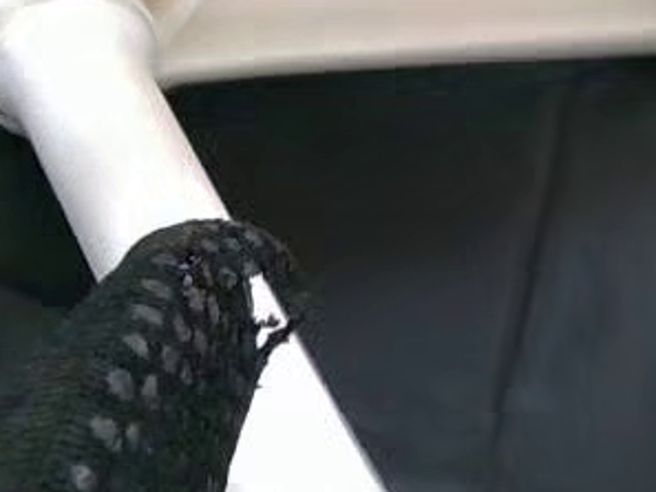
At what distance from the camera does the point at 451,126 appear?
The depth is 35.1 centimeters.
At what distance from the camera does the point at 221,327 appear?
The depth is 8.8 centimeters.
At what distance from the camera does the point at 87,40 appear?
The depth is 24.4 centimeters.
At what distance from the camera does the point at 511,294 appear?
The depth is 28.1 centimeters.
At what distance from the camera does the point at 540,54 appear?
The depth is 41.7 centimeters.
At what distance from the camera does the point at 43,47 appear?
The depth is 24.2 centimeters.
